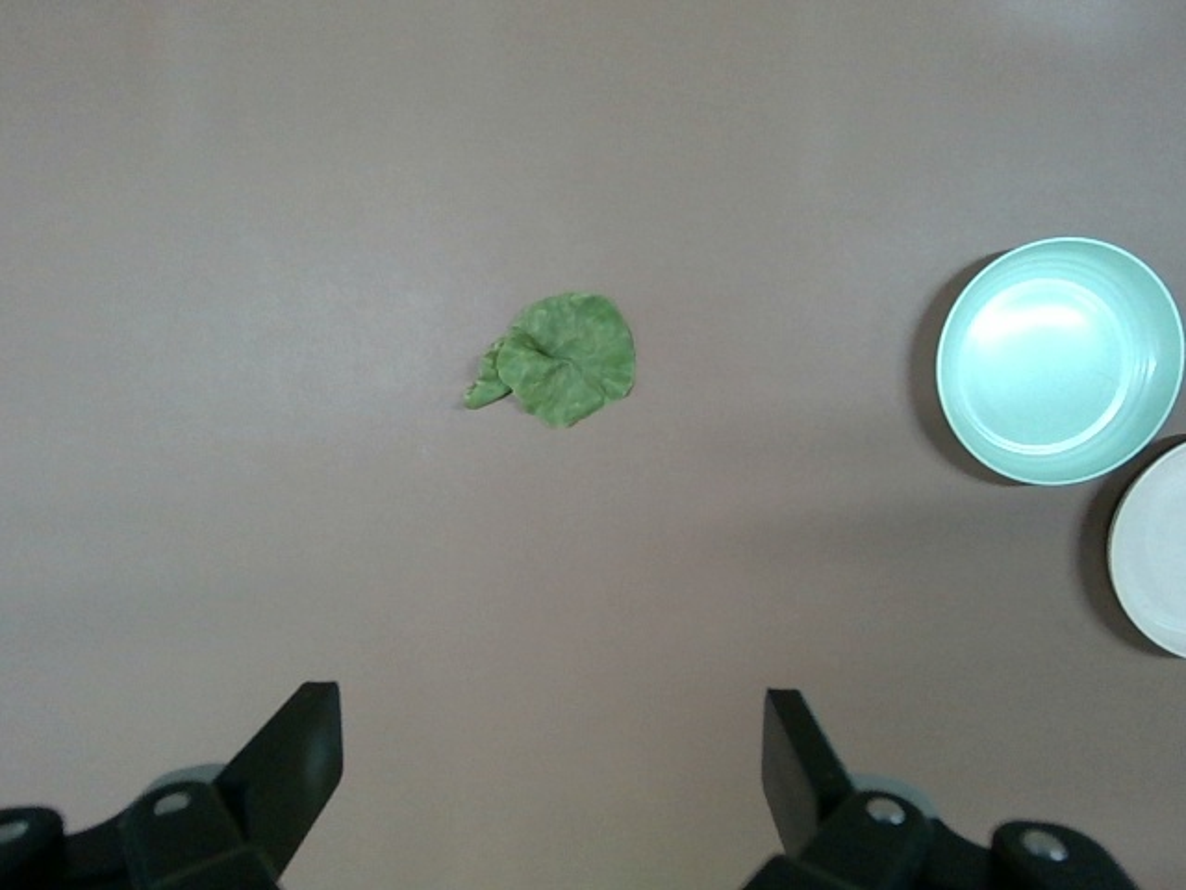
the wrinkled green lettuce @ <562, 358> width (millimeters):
117
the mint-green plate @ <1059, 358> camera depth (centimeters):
59.5
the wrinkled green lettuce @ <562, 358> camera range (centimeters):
59.9
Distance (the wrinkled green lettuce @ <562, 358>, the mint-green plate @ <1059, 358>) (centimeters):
41.4
